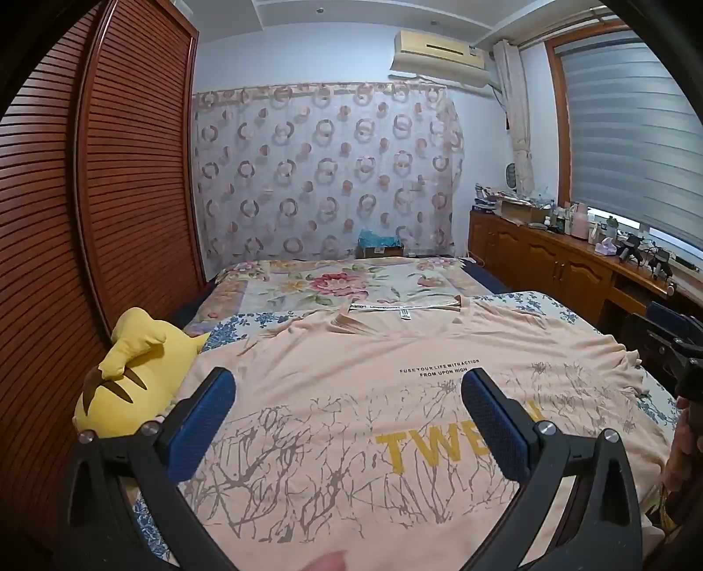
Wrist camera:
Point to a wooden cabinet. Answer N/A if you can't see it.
[549, 259]

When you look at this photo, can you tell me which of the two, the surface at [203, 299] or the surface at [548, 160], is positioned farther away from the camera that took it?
the surface at [548, 160]

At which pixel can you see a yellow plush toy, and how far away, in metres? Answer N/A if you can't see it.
[128, 374], 0.39 m

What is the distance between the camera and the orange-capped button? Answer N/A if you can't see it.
N/A

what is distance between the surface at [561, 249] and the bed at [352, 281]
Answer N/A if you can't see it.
~1.27 m

